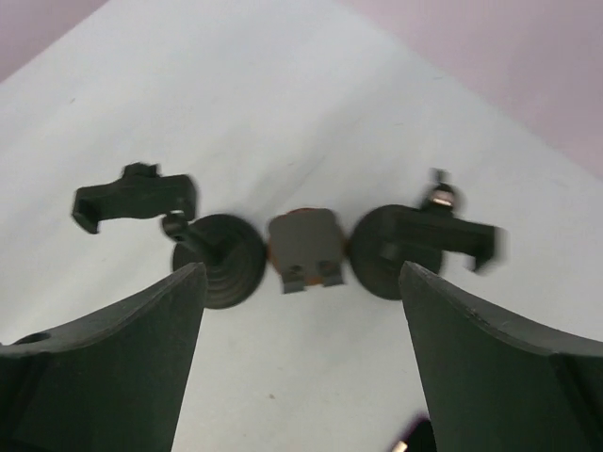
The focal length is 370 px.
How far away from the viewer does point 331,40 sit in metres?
0.522

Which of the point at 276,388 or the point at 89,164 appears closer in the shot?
the point at 276,388

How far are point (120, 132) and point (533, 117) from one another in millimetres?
533

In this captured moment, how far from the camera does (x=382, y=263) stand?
415 mm

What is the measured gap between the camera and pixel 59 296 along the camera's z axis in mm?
434

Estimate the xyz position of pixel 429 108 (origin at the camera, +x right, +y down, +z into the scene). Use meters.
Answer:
(0.163, -0.159, 0.486)

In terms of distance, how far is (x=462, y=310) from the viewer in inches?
3.70

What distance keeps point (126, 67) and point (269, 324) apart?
41.7 centimetres

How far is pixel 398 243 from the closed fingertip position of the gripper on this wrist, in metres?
0.117

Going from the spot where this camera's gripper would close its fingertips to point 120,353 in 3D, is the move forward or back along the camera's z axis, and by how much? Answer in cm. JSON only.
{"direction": "back", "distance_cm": 6.8}

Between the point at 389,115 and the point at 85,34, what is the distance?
466 mm

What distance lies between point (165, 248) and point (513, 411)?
1.416 feet

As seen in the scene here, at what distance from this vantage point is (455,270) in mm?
425

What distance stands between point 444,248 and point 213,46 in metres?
0.450

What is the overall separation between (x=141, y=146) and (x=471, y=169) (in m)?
0.428

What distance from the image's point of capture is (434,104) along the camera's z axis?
48.7 cm

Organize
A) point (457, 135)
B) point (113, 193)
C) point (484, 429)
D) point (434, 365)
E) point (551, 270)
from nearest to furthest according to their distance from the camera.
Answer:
point (484, 429) → point (434, 365) → point (113, 193) → point (551, 270) → point (457, 135)

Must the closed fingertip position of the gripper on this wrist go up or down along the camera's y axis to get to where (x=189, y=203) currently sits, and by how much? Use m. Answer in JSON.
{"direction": "up", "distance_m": 0.034}

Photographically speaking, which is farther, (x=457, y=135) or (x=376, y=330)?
(x=457, y=135)

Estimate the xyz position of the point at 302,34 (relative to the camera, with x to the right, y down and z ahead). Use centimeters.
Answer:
(-0.4, -28.0, 52.8)

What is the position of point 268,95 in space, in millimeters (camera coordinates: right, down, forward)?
(-50, -181, 501)

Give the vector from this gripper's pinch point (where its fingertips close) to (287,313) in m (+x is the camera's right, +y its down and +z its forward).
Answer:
(-0.019, 0.079, 0.270)

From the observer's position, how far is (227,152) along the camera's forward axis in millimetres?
480

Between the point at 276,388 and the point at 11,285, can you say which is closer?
the point at 276,388

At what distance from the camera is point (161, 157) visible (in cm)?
48.1

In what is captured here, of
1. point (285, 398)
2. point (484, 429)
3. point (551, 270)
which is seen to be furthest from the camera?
point (551, 270)

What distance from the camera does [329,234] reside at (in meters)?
0.355
